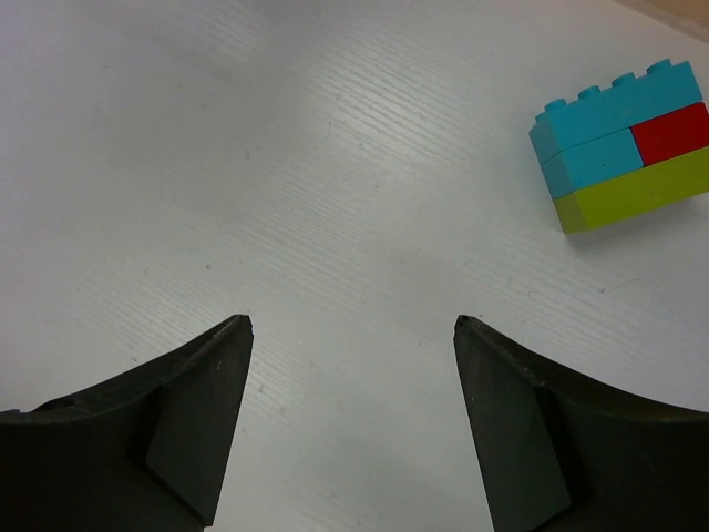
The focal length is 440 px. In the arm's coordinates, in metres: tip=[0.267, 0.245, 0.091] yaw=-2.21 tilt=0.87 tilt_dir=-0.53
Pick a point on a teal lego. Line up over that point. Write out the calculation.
Teal lego: pixel (636, 100)
Spot straight below the gripper: (375, 303)
Gap right in the image ≈ 0.120 m
Gap up in the image ≈ 0.092 m
Image right, in the arm's axes = (cos(yaw), sin(yaw)) = (cos(-2.21), sin(-2.21)) = (-0.597, -0.803)
Image up, in the arm's axes = (-sin(yaw), cos(yaw)) = (0.803, -0.597)
Move = gap right · image right + gap up · image up = 0.120 · (-0.597, -0.803) + 0.092 · (0.803, -0.597) = (0.002, -0.151) m
New position = tip + move = (0.267, 0.245) + (0.002, -0.151) = (0.269, 0.094) m
Distance to move = √(0.002² + (-0.151)²) = 0.151 m
Lined up already (within 0.02 m)? 0.151 ≥ 0.02, so no
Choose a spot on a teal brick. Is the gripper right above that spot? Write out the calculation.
Teal brick: pixel (612, 155)
Spot straight below the gripper: (375, 303)
Gap right in the image ≈ 0.109 m
Gap up in the image ≈ 0.068 m
Image right, in the arm's axes = (cos(yaw), sin(yaw)) = (cos(-2.21), sin(-2.21)) = (-0.597, -0.803)
Image up, in the arm's axes = (-sin(yaw), cos(yaw)) = (0.803, -0.597)
Move = gap right · image right + gap up · image up = 0.109 · (-0.597, -0.803) + 0.068 · (0.803, -0.597) = (-0.010, -0.128) m
New position = tip + move = (0.267, 0.245) + (-0.010, -0.128) = (0.257, 0.117) m
Distance to move = √((-0.010)² + (-0.128)²) = 0.128 m
Lined up (within 0.02 m)? 0.128 ≥ 0.02, so no
